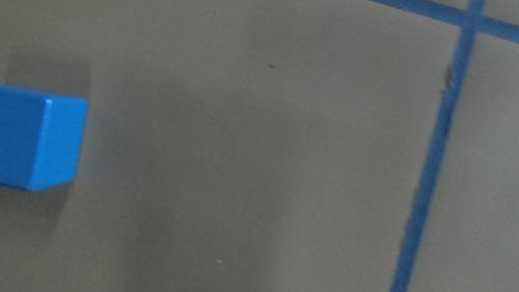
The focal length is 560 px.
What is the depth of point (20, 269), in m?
0.341
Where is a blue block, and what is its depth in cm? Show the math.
Pixel: (15, 134)
Edges: (8, 185), (25, 89)
Apparent size = √((25 - 8)² + (185 - 89)²) = 97 px
Real size ≈ 5.0 cm
Depth = focal length · real size / apparent size = 560 · 5.0 / 97 = 28.9 cm
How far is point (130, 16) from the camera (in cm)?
34.6
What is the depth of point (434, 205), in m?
0.344
